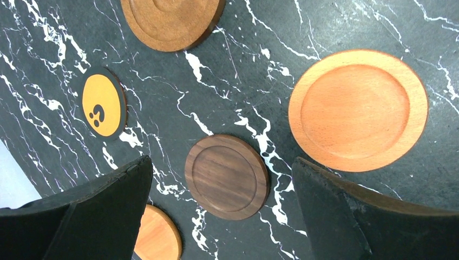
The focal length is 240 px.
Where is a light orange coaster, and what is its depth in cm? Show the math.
Pixel: (358, 106)
Opposite edges: (358, 50), (358, 171)
Apparent span = 171 - 50 = 121 px
Physical span ≈ 8.7 cm
Distance = focal length × physical span / apparent span = 240 × 8.7 / 121 = 17.3 cm
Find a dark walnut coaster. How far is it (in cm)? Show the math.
Pixel: (225, 169)
Opposite edges: (194, 145), (258, 208)
Apparent span = √((258 - 194)² + (208 - 145)²) = 90 px
Physical span ≈ 8.7 cm
Distance = focal length × physical span / apparent span = 240 × 8.7 / 90 = 23.2 cm
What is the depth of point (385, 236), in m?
0.062
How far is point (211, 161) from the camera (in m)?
0.230
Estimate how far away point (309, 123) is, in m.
0.183
